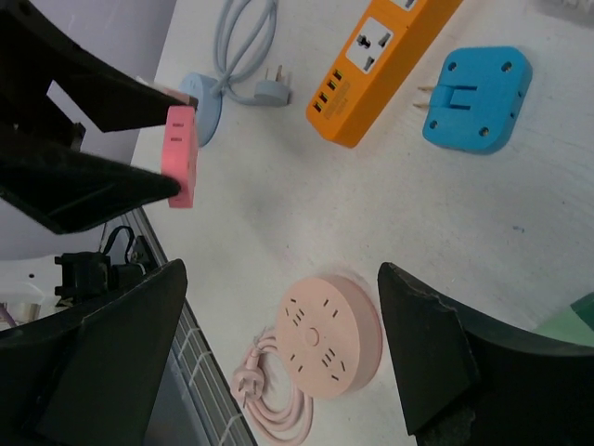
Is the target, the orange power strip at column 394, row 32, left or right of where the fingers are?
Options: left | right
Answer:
right
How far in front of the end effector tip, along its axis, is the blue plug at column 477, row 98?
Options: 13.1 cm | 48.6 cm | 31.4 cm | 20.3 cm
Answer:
13.1 cm
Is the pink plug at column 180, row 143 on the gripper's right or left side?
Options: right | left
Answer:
left
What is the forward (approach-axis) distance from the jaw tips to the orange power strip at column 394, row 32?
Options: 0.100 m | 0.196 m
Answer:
0.196 m
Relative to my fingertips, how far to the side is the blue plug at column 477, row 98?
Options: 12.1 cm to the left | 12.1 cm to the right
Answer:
12.1 cm to the right
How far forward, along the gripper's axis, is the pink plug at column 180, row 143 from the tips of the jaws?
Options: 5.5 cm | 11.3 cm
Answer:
11.3 cm
